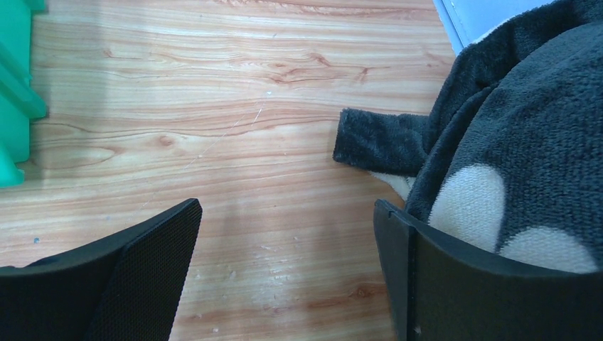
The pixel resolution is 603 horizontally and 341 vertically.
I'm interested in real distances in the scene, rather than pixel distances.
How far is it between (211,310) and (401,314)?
0.106 metres

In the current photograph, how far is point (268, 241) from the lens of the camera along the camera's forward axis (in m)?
0.189

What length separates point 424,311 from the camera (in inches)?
3.58

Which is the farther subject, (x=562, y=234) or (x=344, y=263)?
(x=344, y=263)

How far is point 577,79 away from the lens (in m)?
0.098

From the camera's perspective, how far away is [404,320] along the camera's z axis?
0.108 meters

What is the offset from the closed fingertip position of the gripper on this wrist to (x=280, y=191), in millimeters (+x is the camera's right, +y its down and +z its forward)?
(-6, -4, 54)

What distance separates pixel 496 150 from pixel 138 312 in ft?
0.449

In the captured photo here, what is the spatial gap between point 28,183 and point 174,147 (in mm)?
82

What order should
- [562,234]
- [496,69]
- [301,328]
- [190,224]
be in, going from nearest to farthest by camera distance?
[562,234], [190,224], [301,328], [496,69]

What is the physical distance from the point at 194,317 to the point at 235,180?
83 mm

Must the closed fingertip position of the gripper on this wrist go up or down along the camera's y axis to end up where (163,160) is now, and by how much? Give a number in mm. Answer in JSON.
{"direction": "up", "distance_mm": 25}

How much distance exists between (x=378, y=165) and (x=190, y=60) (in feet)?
0.523

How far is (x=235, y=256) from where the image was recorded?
182 millimetres

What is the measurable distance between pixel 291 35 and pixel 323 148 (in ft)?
0.356

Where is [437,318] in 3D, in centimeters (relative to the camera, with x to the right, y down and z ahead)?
(3.8, 4.1, 8.2)

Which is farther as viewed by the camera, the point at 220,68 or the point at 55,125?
the point at 220,68

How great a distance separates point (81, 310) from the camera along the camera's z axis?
0.069 meters

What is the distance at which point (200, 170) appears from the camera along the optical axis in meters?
0.198

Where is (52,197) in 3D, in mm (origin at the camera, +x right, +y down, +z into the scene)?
(-142, 17, 174)

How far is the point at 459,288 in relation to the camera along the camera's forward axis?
0.234 ft

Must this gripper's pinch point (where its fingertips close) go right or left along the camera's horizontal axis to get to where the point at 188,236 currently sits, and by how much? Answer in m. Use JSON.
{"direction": "left", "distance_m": 0.043}

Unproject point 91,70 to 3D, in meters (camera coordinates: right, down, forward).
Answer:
(-0.144, -0.068, 0.210)

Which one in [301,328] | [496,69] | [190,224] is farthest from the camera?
[496,69]

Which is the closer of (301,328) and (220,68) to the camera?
(301,328)

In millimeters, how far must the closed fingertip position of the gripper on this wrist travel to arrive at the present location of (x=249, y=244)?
51

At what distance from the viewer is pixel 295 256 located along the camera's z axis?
18.8 centimetres
